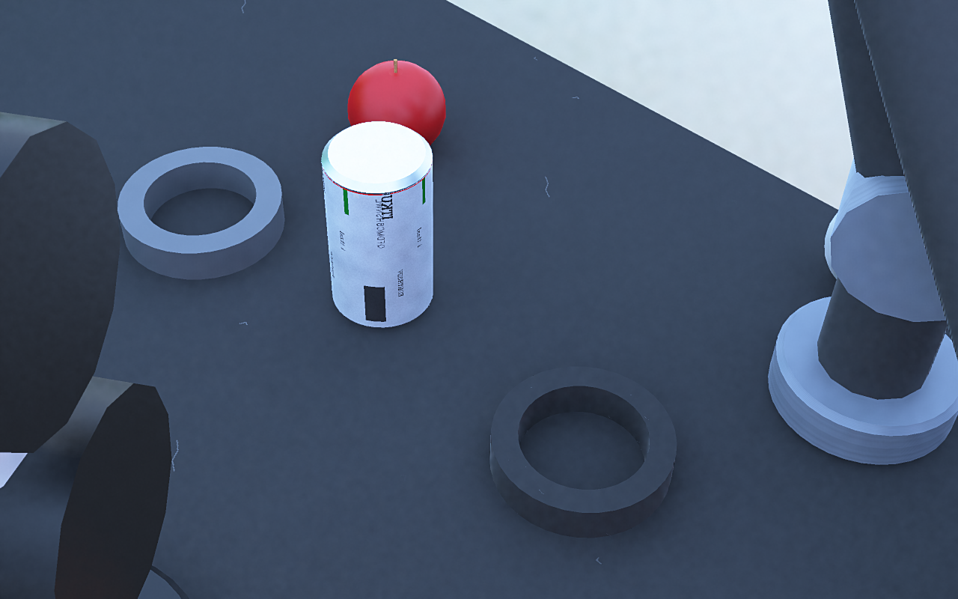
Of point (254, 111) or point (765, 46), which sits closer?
point (254, 111)

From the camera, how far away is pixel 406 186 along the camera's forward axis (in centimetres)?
75.3

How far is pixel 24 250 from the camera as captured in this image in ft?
1.32

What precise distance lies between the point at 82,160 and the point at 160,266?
1.427ft

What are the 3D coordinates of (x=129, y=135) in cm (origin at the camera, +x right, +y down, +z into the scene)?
(-26.1, -12.2, 96.7)

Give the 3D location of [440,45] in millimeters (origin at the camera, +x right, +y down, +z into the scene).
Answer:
(-32, -208, 1059)

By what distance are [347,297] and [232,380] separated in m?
0.09

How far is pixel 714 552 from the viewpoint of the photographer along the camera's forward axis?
722mm

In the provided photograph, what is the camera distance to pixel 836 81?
1.30 metres

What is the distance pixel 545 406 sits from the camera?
2.552ft

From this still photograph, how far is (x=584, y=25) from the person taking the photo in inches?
59.42

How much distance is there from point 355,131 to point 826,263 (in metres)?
0.34

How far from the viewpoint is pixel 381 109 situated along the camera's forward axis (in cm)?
91.0

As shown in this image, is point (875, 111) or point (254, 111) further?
point (254, 111)

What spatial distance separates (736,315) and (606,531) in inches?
7.85

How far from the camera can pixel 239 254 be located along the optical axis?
2.820 feet
